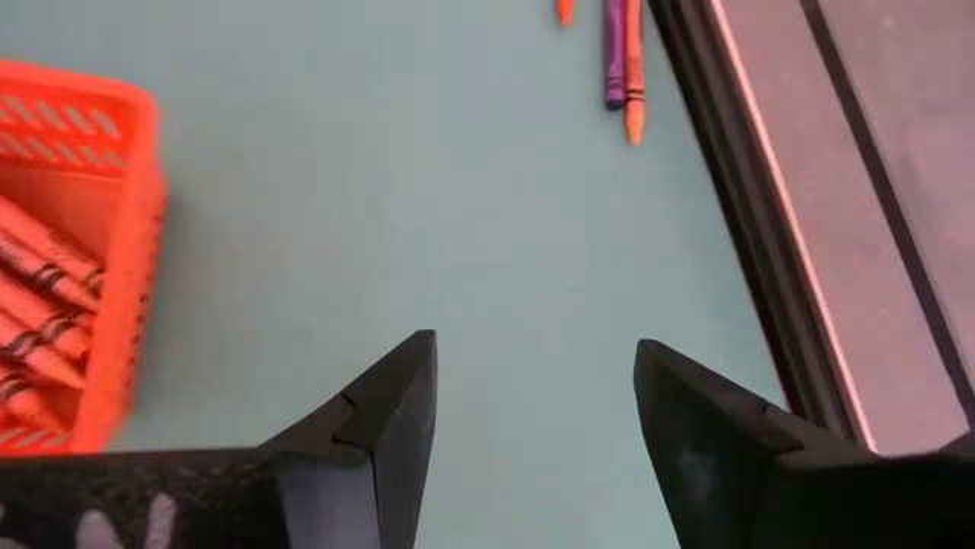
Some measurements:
Operator: Using the usual image convention with the origin at the top-left corner, which has a smaller row index: the purple wax crayon at pixel (614,51) or the orange crayon at pixel (49,279)?
[A] the orange crayon
[B] the purple wax crayon
Robot: B
Operator: If one arm comes in from the left edge of the photo and another from the right, which arm is farther from the orange tray at pixel (79,121), left or right?
[A] left
[B] right
Robot: B
Operator: If the orange crayon at pixel (49,279) stays put and the purple wax crayon at pixel (614,51) is nudged so they separate, which way is the purple wax crayon at pixel (614,51) nudged, right or left, as the camera sees it?
[A] right
[B] left
Robot: A
Operator: Sweeping upward from the bottom border of the picture, would the purple wax crayon at pixel (614,51) be reached before the orange crayon at pixel (49,279)?
[A] no
[B] yes
Robot: A
Operator: Would a robot that believes the purple wax crayon at pixel (614,51) is further left than the orange crayon at pixel (49,279) in this view be mistaken?
[A] no
[B] yes
Robot: B
Operator: If this scene were split into depth-ordered layers for compositing, would the layer for the purple wax crayon at pixel (614,51) sit below the layer for the orange crayon at pixel (49,279)?
[A] yes
[B] no
Robot: A
